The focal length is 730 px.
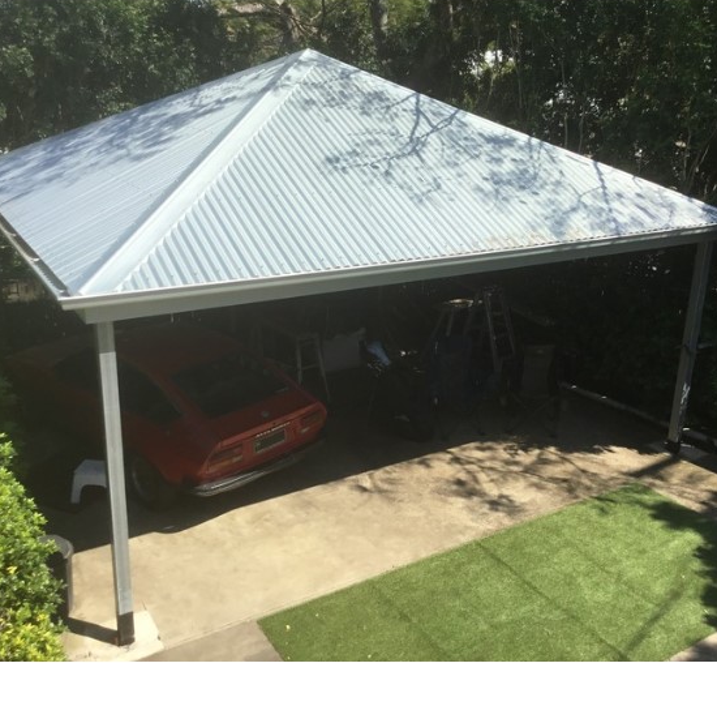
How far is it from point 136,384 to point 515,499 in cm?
431

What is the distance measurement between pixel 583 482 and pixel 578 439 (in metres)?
1.25

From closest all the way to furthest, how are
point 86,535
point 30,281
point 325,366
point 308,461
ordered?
point 86,535, point 308,461, point 325,366, point 30,281

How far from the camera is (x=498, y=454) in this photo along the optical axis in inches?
355

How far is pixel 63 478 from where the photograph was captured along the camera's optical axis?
322 inches

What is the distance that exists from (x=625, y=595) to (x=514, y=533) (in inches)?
49.8

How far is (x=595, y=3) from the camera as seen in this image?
12543mm

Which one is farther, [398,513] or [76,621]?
[398,513]

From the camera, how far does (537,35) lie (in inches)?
530

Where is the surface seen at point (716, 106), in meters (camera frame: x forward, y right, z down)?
(10.02, 4.91, -3.50)

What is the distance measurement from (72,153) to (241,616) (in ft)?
21.6

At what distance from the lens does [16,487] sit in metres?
5.23

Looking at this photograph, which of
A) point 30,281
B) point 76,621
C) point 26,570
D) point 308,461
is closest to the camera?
point 26,570

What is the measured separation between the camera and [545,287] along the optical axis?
1163 centimetres

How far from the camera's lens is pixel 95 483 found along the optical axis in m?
7.24

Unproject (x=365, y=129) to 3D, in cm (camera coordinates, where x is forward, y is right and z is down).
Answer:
(794, 8, -253)

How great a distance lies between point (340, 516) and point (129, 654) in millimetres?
2615

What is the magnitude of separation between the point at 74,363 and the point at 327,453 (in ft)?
10.7

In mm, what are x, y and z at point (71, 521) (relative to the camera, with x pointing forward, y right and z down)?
(7330, -2905, 1613)

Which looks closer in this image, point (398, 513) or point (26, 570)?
point (26, 570)

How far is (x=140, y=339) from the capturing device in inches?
344

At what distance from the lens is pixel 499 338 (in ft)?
37.0
